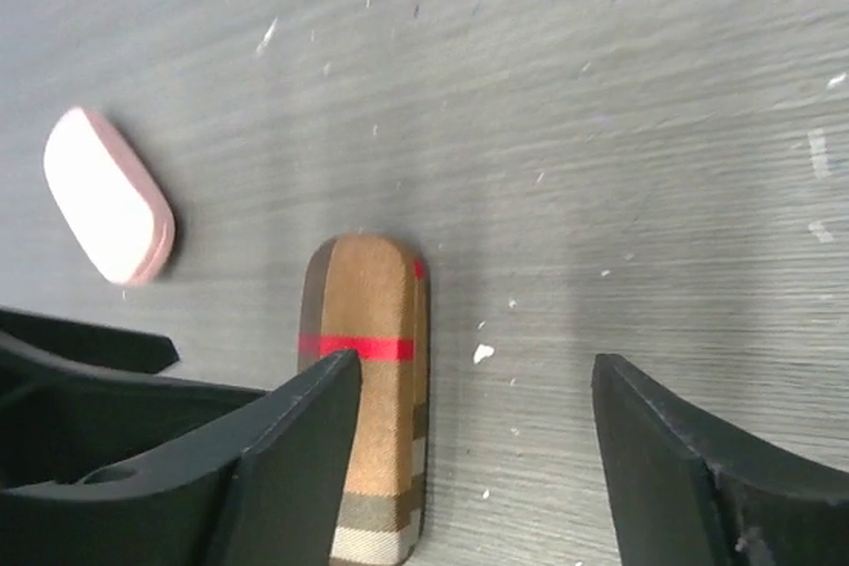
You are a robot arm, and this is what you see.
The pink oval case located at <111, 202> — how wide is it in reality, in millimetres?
67 mm
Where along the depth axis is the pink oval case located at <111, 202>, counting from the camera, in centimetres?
39.1 cm
